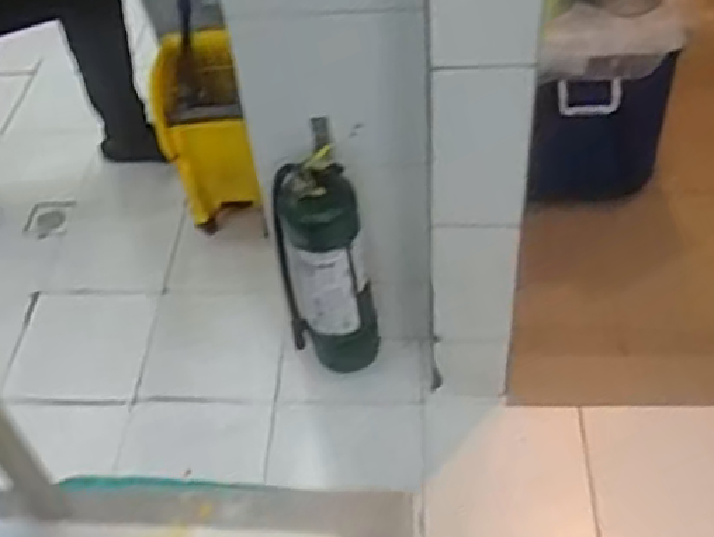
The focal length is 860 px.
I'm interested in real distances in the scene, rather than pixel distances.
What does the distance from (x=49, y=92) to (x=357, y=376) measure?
1.09 metres

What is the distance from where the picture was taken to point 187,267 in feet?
6.64

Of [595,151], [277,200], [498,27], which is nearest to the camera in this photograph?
[498,27]

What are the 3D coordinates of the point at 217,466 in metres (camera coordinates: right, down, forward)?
(-0.277, 0.391, 1.697)

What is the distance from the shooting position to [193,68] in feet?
6.31

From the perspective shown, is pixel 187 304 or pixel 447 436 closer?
pixel 447 436

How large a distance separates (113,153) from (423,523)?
1.28m

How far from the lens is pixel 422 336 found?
1727 mm

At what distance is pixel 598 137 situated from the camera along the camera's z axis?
2.08m

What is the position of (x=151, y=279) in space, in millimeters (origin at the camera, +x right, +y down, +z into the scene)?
(-490, 25, 2027)

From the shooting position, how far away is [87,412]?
1.80 m

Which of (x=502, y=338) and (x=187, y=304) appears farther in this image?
(x=187, y=304)

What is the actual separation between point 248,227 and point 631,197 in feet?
3.17

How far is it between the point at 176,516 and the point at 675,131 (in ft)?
7.34

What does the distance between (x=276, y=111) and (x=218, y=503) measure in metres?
0.87

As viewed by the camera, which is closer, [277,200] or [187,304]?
[277,200]

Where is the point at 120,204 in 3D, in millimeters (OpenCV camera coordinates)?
(-612, -165, 2196)

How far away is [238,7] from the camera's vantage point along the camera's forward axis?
4.222ft

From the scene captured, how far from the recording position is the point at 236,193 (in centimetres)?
206.4

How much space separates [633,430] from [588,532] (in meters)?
0.22

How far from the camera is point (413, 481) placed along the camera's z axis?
67.66 inches

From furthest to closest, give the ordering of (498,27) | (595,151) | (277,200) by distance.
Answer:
(595,151), (277,200), (498,27)

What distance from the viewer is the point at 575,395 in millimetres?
2040
